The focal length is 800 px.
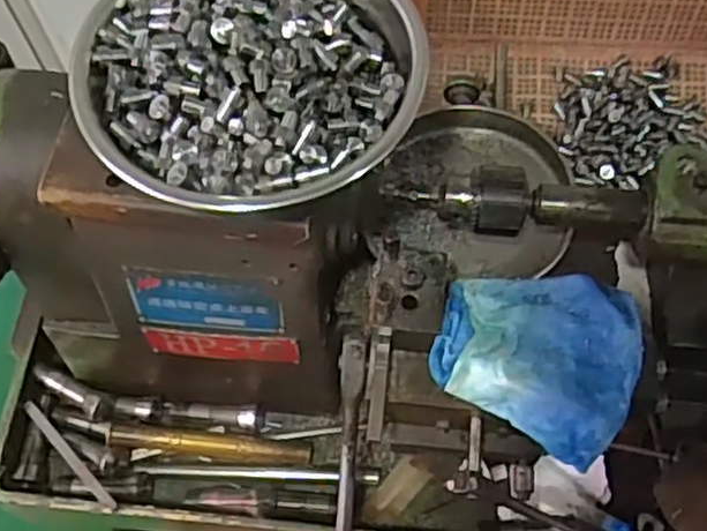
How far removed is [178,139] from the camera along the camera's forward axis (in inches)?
15.01

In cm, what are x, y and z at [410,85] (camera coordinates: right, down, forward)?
(2.7, -8.7, 39.6)

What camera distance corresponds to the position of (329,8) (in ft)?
1.43

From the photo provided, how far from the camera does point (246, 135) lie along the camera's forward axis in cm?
37.5

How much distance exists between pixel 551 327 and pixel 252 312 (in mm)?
193

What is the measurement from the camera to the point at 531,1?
29.84 inches

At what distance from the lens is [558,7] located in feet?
2.49

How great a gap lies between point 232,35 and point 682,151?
0.27 metres

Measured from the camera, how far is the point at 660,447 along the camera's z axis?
0.64 meters

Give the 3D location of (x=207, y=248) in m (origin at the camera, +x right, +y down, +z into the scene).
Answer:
(-0.087, -0.009, 0.473)

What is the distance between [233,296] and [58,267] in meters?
0.12

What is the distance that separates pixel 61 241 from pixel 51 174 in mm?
63

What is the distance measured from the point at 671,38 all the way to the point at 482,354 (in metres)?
0.48

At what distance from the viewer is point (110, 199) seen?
428 millimetres

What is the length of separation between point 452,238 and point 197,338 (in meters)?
0.19

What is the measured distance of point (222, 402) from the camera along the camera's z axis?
65.2 cm

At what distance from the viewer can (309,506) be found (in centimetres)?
61.1

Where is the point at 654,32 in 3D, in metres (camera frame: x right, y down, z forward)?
(0.282, -0.216, 0.770)
